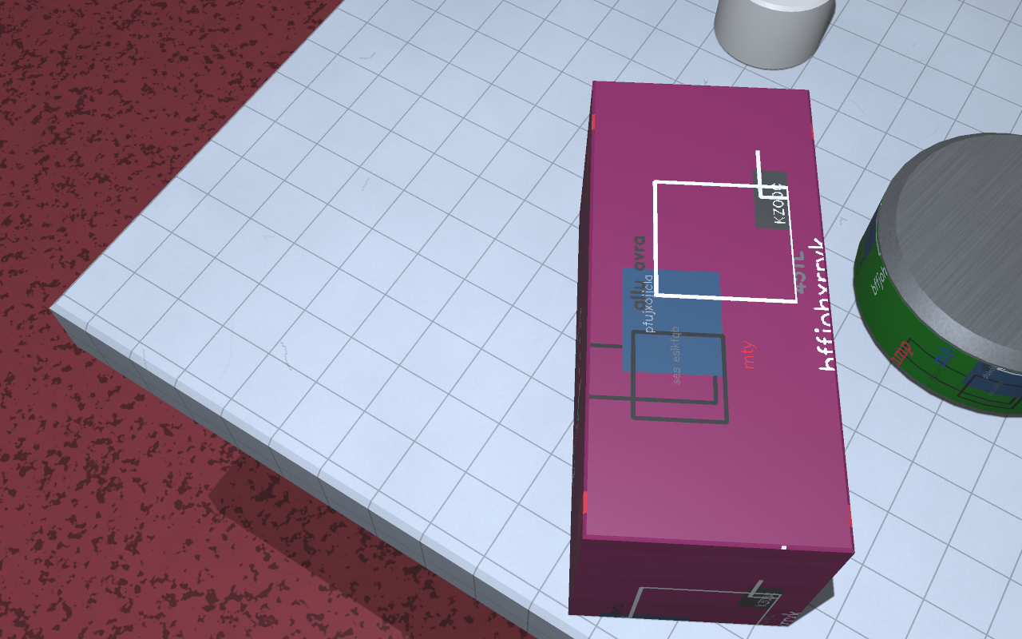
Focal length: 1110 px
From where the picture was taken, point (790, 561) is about 0.254m away.
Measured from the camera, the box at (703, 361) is 0.268m away.
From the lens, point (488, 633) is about 1.209m away.
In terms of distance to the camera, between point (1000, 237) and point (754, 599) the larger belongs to point (1000, 237).
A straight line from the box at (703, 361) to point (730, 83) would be 0.165m long.
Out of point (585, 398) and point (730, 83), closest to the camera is point (585, 398).
